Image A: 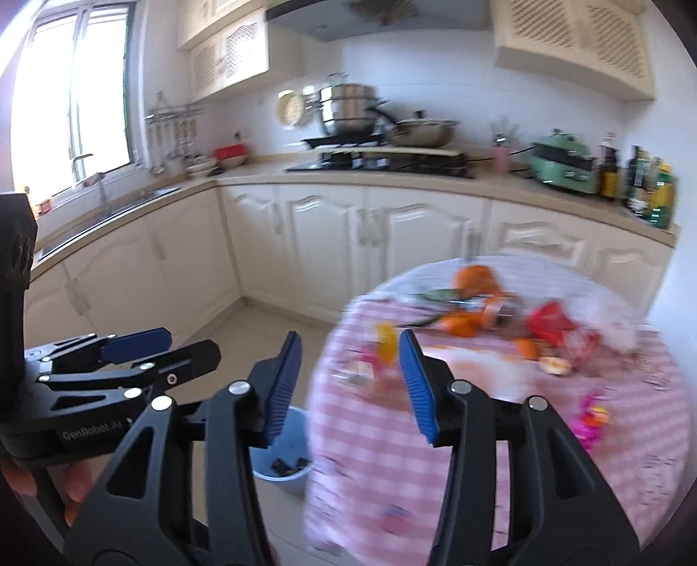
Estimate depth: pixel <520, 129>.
38.4 in
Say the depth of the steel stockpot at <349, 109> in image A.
39.8 in
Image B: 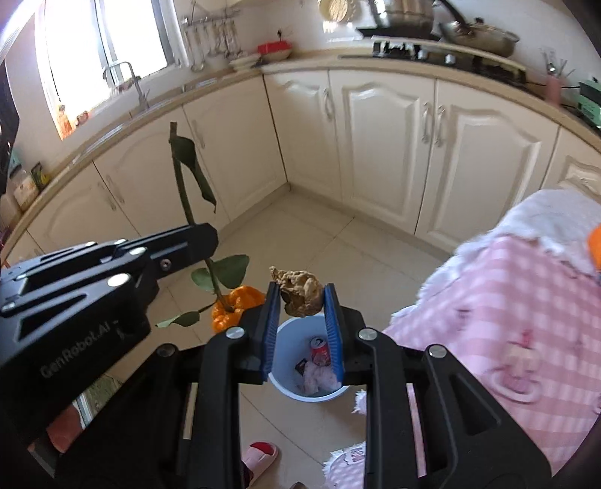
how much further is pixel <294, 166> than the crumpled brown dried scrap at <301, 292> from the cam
46.0 in
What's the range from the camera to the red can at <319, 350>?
26.2 in
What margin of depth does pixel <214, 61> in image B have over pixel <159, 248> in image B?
42.9 in
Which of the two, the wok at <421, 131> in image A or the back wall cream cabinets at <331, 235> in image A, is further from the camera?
the back wall cream cabinets
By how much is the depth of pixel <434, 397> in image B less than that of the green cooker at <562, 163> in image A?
23.8 in
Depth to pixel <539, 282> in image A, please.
15.5 in
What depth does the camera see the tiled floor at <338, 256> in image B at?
41.9 in
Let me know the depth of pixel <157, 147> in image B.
30.2 in
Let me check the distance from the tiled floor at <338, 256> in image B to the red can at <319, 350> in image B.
19.3 in
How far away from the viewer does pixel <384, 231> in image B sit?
43.9 in
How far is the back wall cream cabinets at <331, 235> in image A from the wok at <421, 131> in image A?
21.1 in
